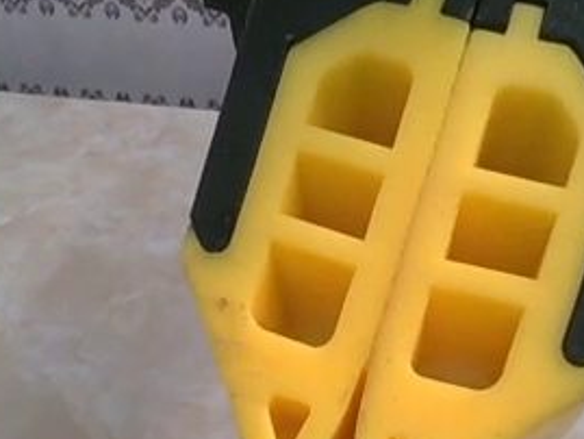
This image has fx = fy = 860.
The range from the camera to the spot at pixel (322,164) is 10.1 cm.
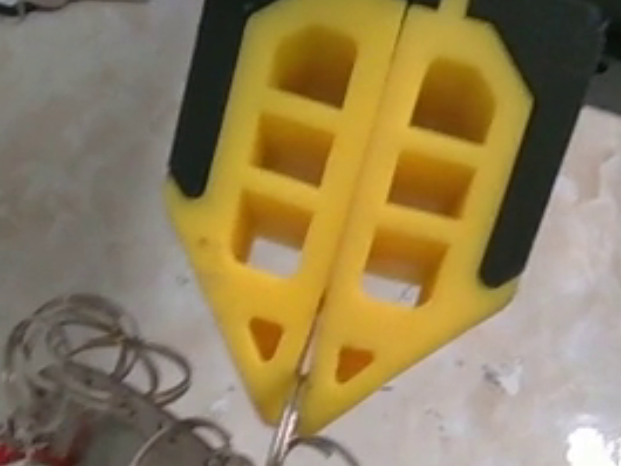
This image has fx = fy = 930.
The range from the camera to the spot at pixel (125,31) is 39.4 cm.
